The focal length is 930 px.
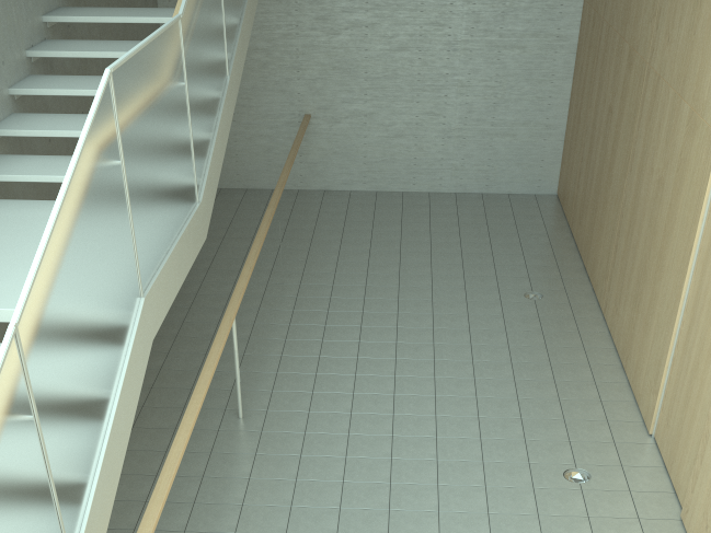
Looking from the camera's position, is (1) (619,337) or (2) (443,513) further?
(1) (619,337)

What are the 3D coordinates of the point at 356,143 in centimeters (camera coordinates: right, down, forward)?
(1, -137, 1232)

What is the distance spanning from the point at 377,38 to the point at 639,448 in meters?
6.64

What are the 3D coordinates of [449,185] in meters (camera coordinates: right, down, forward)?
(1.15, -0.92, 12.42)

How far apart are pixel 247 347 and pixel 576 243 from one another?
13.7 ft

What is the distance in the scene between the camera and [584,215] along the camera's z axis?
1038cm

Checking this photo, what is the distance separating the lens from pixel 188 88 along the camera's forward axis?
6.14 meters

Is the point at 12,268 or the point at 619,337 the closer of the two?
the point at 12,268

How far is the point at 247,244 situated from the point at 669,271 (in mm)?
5079

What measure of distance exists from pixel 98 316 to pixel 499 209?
27.0 ft

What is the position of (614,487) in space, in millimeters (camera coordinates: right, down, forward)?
(1755, 1429, 6205)

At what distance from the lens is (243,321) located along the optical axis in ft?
28.8

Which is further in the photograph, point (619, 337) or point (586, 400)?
point (619, 337)

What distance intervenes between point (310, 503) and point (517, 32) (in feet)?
24.1

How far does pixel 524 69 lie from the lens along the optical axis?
1196 centimetres

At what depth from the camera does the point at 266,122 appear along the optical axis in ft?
40.3

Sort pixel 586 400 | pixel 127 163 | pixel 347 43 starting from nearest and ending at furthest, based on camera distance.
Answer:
pixel 127 163
pixel 586 400
pixel 347 43

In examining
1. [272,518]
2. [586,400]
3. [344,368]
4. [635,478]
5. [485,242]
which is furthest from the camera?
[485,242]

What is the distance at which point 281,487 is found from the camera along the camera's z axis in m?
6.18

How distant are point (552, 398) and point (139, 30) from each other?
6.27 m

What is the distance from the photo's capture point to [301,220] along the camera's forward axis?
11.4 m

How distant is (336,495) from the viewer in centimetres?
609

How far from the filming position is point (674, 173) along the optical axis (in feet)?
23.2
